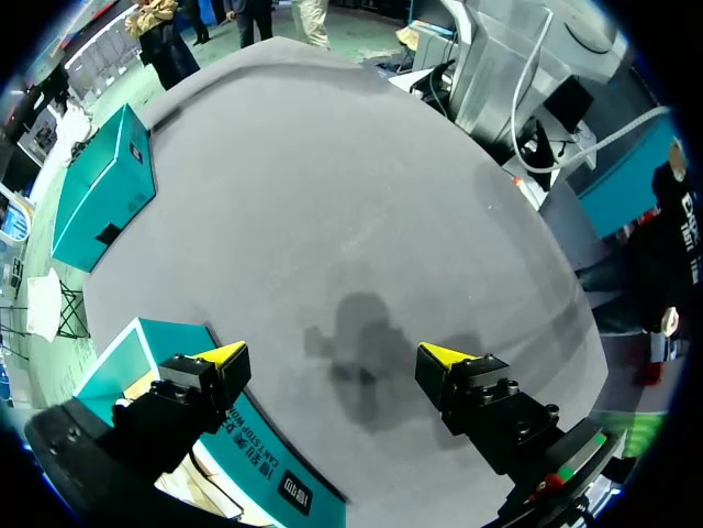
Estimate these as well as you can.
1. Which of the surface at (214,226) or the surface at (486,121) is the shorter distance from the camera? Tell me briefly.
The surface at (214,226), I think.
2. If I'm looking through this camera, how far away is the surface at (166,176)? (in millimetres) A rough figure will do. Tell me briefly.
Its depth is about 378 mm.
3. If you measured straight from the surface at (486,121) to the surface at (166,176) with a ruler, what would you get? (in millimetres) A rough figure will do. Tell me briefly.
Close to 953 mm.
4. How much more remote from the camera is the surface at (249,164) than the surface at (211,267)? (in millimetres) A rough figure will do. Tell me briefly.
Roughly 54 mm.
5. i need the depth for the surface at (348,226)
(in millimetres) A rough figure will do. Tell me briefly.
Estimated at 343 mm.
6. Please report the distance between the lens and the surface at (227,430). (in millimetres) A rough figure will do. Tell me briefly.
I'd estimate 179 mm.
